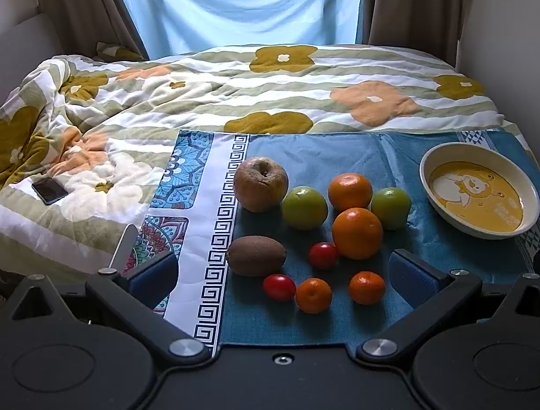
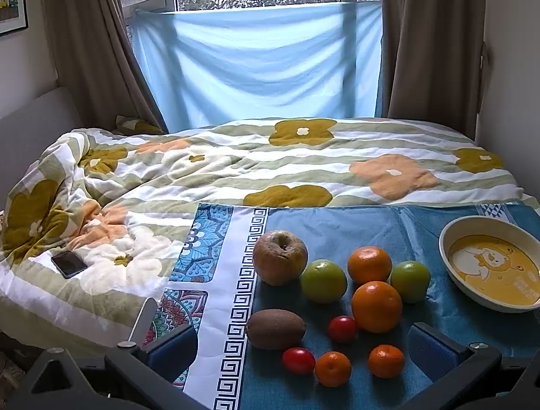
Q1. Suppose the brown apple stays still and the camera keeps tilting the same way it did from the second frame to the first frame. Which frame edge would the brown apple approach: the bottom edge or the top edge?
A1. The top edge.

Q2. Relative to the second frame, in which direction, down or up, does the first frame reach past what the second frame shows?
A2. Down.

